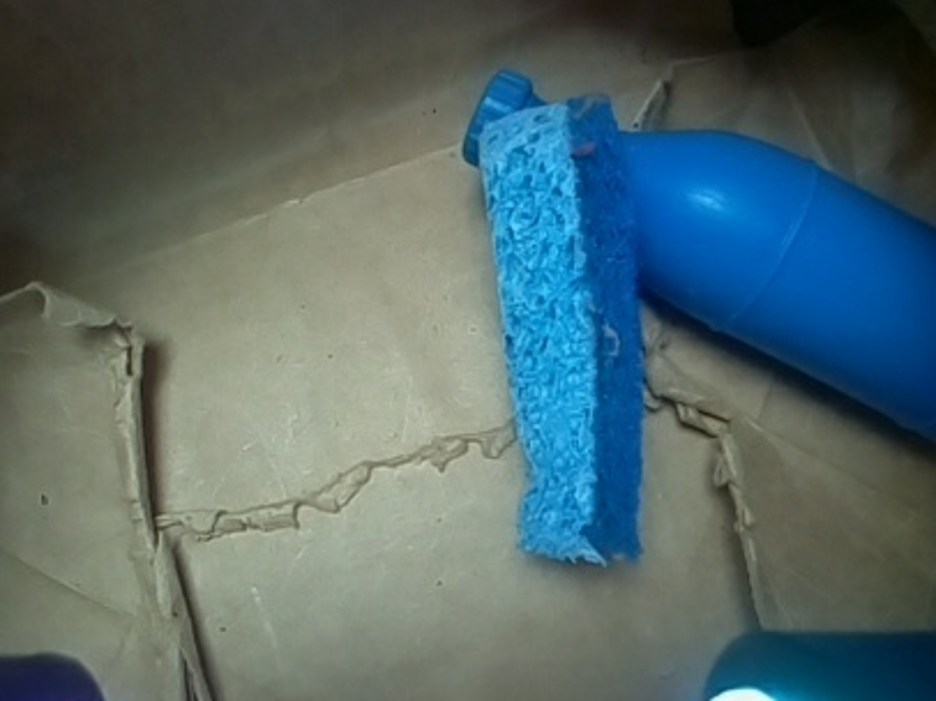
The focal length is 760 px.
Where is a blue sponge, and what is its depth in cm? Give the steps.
Pixel: (552, 164)
Opposite edges: (547, 107), (597, 561)
Size in the image = sqrt((597 - 547)^2 + (561 - 107)^2) = 457 px
Actual size: about 7.1 cm
Distance from the camera = focal length * actual size / size in the image = 760 * 7.1 / 457 = 11.8 cm
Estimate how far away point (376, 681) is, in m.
0.145
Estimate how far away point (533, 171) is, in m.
0.109
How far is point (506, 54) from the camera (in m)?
0.160
